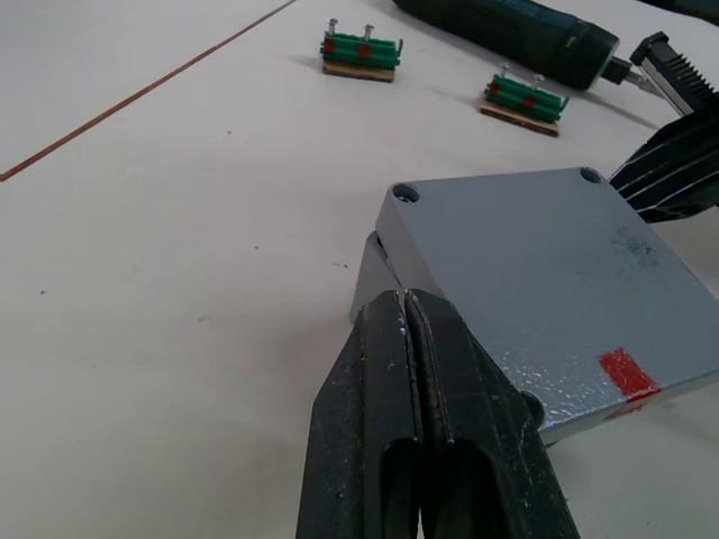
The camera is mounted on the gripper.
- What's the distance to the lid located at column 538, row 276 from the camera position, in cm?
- Roughly 11.2 cm
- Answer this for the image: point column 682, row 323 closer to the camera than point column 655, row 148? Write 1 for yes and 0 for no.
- 1
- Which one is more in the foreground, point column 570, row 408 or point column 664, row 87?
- Point column 570, row 408
